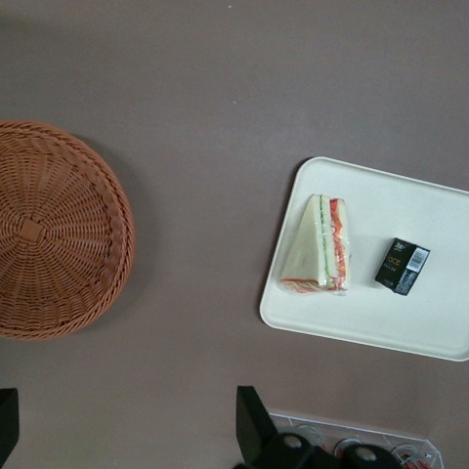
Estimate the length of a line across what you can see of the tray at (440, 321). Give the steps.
Real size ≈ 26.9 cm
Opposite edges: (368, 344), (408, 177)
Size in the image = √((408 − 368)² + (344 − 177)²) = 172 px
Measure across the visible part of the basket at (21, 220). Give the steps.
Real size ≈ 29.1 cm
Opposite edges: (21, 121), (21, 338)
Size in the image = 338 − 121 = 217 px
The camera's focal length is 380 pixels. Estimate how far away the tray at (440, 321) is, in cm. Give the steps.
Depth = focal length × real size ÷ size in the image = 380 × 26.9 ÷ 172 = 59.4 cm
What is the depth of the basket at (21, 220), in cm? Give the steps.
Depth = focal length × real size ÷ size in the image = 380 × 29.1 ÷ 217 = 51.0 cm
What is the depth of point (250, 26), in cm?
50.1
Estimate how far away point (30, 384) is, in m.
0.604
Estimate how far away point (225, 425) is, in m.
0.636
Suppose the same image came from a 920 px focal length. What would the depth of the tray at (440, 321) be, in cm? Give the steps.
Depth = focal length × real size ÷ size in the image = 920 × 26.9 ÷ 172 = 143.9 cm
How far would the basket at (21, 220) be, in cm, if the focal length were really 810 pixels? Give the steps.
Depth = focal length × real size ÷ size in the image = 810 × 29.1 ÷ 217 = 108.6 cm
